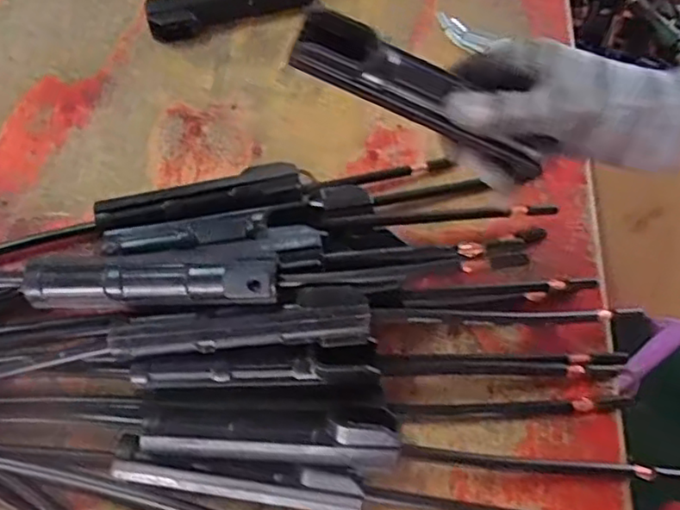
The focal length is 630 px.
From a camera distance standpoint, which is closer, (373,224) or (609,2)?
(373,224)

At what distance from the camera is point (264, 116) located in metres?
0.546

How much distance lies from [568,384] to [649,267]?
0.289 metres

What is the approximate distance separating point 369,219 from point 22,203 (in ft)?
0.903

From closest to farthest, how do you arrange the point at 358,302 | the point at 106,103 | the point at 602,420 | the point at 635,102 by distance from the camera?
1. the point at 635,102
2. the point at 358,302
3. the point at 602,420
4. the point at 106,103

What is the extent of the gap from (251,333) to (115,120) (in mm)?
268

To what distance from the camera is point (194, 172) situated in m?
0.514

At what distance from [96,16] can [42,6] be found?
5.5cm

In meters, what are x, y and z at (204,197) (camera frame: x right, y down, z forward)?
(-0.101, -0.043, 0.462)

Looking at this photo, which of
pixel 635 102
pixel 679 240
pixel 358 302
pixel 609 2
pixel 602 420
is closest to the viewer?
pixel 635 102

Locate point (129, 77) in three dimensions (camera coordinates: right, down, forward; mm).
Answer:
(-190, -160, 553)

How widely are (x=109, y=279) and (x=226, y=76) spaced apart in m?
0.258

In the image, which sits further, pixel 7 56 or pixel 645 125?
pixel 7 56

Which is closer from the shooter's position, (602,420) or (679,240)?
(602,420)

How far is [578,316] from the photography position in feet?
1.469

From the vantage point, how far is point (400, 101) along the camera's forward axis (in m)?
0.344

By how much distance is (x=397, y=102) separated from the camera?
1.132 ft

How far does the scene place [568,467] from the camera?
418 mm

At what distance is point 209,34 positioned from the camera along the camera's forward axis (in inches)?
22.77

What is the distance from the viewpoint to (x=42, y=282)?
377mm

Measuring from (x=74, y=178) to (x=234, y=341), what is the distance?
0.229 m

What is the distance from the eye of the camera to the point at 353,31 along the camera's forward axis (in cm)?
33.2

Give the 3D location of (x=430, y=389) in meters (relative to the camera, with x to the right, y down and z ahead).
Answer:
(0.064, 0.096, 0.449)
